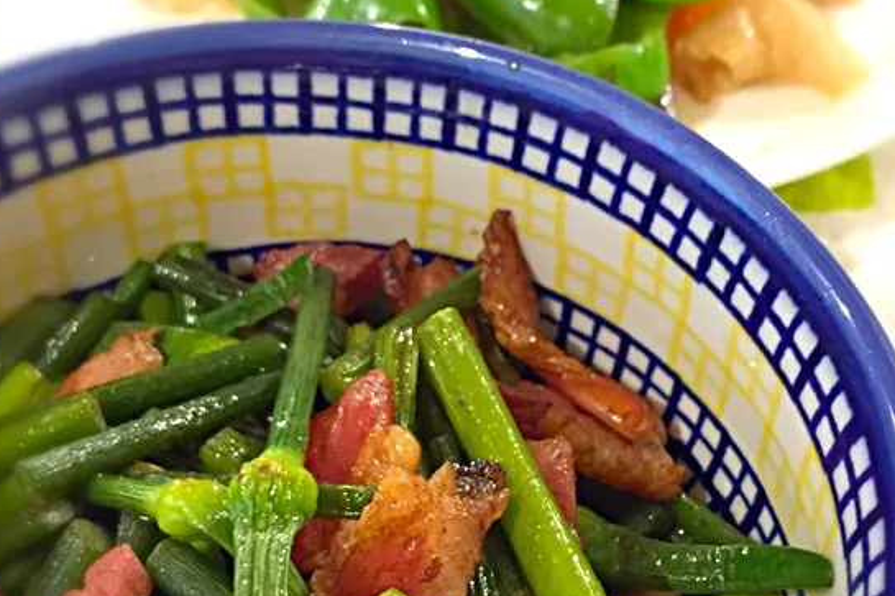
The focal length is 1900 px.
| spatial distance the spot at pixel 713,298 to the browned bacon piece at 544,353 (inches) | 1 |
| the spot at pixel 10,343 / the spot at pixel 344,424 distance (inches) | 2 |
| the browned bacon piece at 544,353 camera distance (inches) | 11 |
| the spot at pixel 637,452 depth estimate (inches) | 11 |
